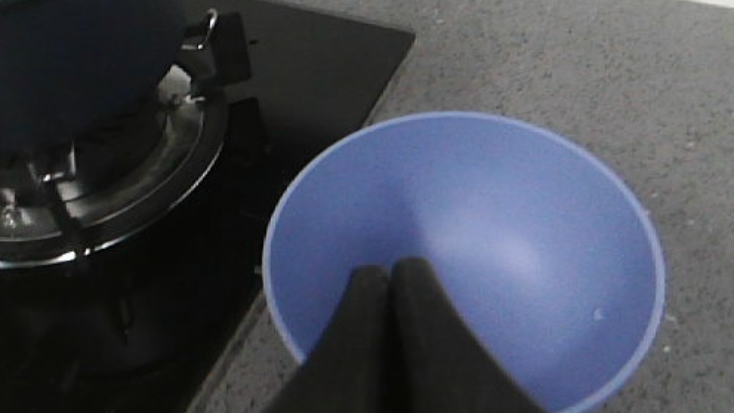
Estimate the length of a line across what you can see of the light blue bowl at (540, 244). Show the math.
True size ≈ 14.8 cm
Edge pixels: (277, 209), (663, 301)
Size in the image = √((663 - 277)² + (301 - 209)²) = 397 px
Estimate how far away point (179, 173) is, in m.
0.39
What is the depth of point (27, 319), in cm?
33.5
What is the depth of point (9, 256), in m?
0.35
